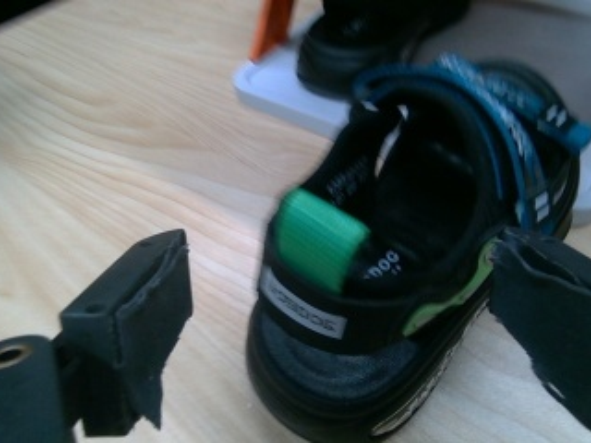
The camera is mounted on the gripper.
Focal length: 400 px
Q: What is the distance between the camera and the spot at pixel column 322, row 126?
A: 251 millimetres from the camera.
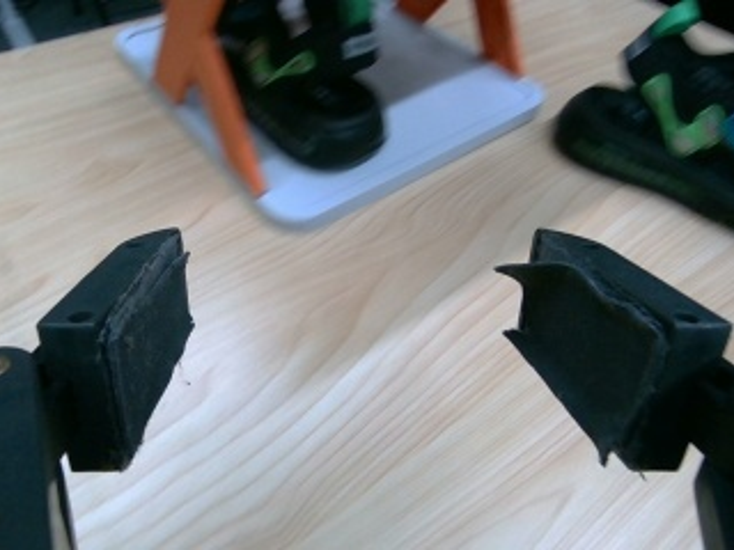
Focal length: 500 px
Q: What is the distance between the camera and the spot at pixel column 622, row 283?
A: 86 millimetres from the camera.
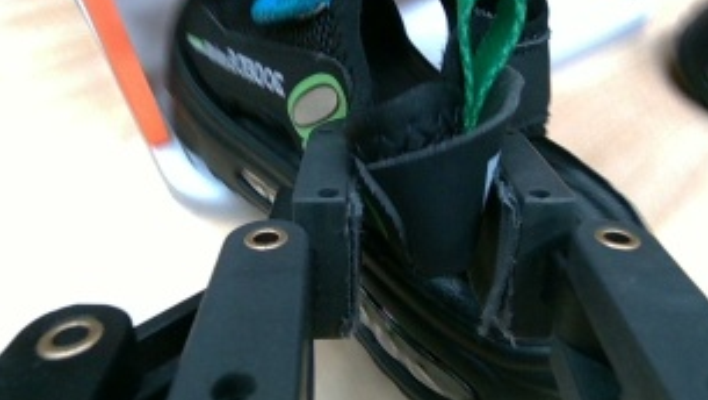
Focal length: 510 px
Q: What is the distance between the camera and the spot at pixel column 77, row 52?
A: 216 millimetres from the camera.
